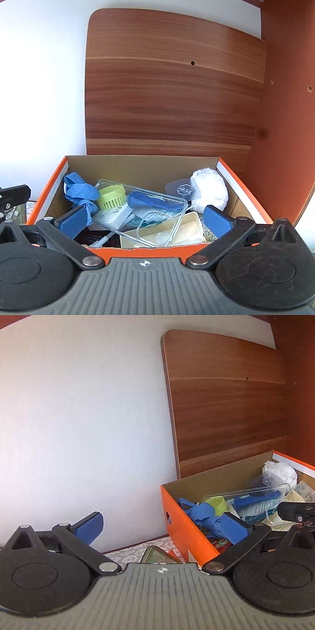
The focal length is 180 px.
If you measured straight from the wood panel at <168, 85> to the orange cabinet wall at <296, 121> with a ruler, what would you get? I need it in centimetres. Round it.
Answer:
21 cm
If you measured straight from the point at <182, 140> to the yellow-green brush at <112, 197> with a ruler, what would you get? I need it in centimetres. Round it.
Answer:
15 cm
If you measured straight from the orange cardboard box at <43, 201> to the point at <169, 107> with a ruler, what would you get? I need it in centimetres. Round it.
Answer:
22 cm
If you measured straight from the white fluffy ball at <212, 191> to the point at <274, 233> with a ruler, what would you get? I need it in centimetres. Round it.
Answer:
19 cm
